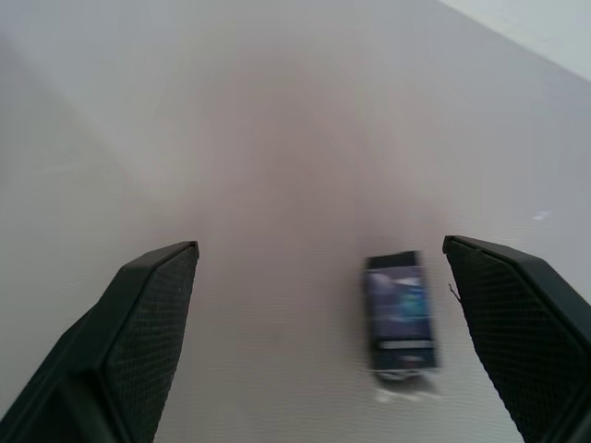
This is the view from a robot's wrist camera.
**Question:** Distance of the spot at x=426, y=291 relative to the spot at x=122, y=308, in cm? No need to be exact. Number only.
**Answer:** 7

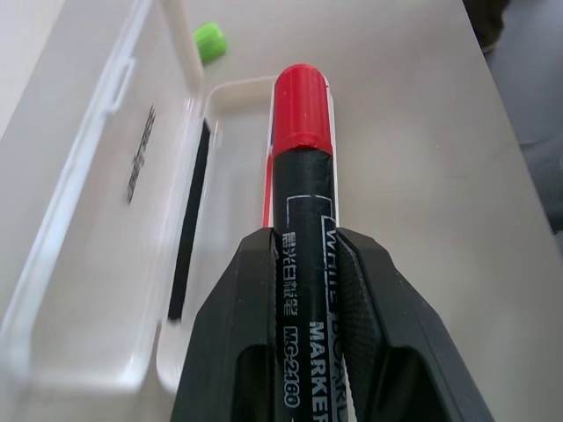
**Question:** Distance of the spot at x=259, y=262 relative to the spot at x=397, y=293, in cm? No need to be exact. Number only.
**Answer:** 3

